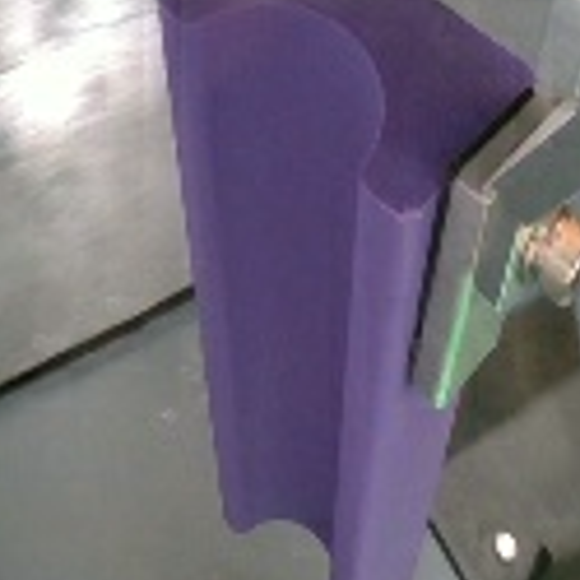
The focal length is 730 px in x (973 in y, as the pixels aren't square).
1. Between point 410,248 and point 317,378, which is nearer the lens?
point 410,248
2. Where along the depth axis is point 81,406, counting from the camera, in centimetres?
39.8 cm
3. What's the distance to point 484,132 from the camera position, in centimetres?
12.6 cm
4. Distance, point 317,378 to point 71,150, in centimetres?
24.7 cm
5. Check which of point 410,308 and point 104,71 is farther from the camera.
point 104,71
